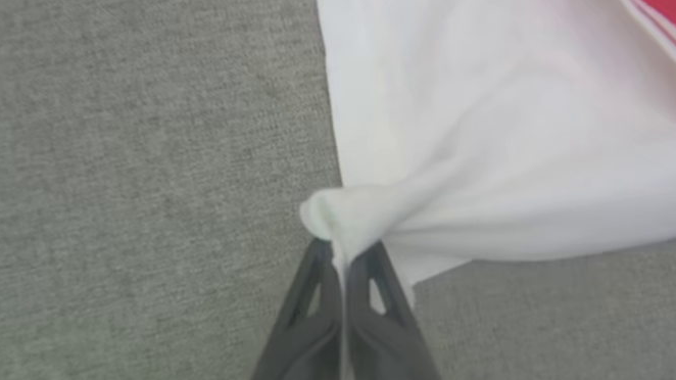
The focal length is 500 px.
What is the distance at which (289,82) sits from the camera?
0.139 m

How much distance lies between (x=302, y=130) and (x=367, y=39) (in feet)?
0.102

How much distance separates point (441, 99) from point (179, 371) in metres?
0.096

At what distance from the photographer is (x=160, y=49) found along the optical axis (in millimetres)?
142

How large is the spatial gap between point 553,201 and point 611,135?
0.087 feet

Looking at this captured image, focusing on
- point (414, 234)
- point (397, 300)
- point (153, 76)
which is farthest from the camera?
point (153, 76)

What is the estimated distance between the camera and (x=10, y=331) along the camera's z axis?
125 mm

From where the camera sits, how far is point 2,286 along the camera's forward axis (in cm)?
12.7

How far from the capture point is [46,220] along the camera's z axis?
13.1cm

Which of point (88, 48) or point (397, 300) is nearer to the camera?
point (397, 300)

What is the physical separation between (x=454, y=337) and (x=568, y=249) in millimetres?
37

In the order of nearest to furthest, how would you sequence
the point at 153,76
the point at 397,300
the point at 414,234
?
the point at 397,300 → the point at 414,234 → the point at 153,76

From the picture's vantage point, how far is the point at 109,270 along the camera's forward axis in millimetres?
128

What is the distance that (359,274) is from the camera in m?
0.090

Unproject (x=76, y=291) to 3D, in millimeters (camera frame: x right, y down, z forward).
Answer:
(-65, 25, 127)

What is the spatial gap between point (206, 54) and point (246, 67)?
0.012 metres

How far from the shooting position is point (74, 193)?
13.2cm

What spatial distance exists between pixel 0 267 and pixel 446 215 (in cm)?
11.2

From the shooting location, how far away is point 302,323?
0.076 meters

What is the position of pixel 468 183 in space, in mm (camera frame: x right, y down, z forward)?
(32, -2, 121)

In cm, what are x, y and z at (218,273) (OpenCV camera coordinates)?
(-3.0, 2.1, 12.8)

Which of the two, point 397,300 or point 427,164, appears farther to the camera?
point 427,164
